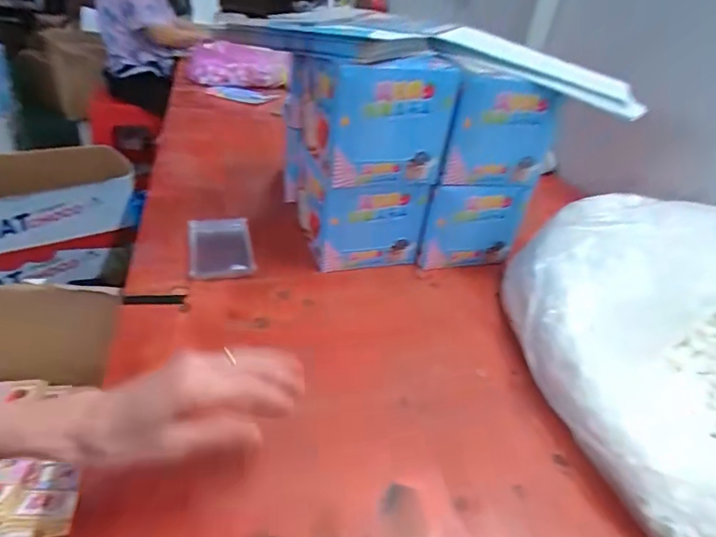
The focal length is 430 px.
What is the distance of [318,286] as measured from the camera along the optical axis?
0.573 meters

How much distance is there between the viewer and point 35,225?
1291 mm

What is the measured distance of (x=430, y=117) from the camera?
51.6 cm

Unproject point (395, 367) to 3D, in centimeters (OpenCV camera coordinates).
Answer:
(4.0, 10.6, 46.2)

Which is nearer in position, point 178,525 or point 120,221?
point 178,525

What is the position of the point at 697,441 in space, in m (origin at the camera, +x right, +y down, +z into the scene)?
(0.340, 0.174, 0.433)

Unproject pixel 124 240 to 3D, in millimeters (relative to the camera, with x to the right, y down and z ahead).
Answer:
(-791, -95, 1465)

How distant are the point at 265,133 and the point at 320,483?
0.993 m

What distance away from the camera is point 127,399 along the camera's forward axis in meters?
0.272

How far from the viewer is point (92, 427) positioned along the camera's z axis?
0.262 m

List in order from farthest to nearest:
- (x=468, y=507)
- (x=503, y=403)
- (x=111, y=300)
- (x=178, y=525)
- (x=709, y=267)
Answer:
(x=111, y=300) > (x=709, y=267) > (x=503, y=403) > (x=468, y=507) > (x=178, y=525)

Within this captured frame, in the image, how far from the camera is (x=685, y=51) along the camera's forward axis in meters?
1.099

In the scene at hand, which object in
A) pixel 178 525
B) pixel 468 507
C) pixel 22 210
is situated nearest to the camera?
pixel 178 525

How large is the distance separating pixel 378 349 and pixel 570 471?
0.212 metres

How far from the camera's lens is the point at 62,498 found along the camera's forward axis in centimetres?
53.7

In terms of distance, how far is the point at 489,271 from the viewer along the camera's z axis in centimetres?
65.7

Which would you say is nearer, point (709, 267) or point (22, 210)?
point (709, 267)

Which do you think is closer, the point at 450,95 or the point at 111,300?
the point at 450,95

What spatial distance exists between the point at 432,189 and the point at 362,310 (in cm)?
18.6

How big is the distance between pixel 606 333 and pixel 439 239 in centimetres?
24.0

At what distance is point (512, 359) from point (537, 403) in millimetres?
62

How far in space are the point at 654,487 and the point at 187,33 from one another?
2.139 metres

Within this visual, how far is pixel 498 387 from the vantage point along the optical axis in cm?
45.9
